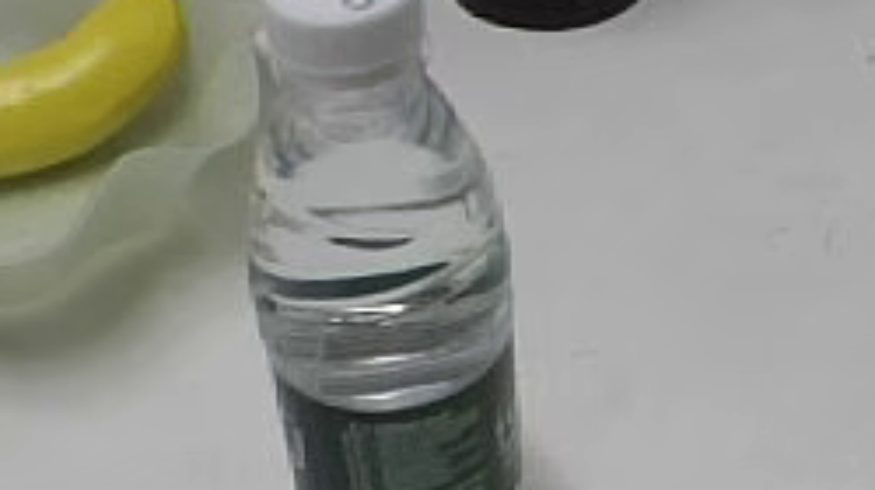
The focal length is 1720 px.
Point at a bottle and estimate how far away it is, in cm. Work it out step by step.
Pixel: (379, 236)
Endpoints: (253, 282), (509, 267)
Size in pixels = sqrt((509 - 253)^2 + (282 - 267)^2) = 256 px
Real size ≈ 5.5 cm
Distance = focal length * real size / size in pixels = 1720 * 5.5 / 256 = 37.0 cm
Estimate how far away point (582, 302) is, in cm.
51.3
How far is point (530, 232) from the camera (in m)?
0.536
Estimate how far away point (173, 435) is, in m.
0.483
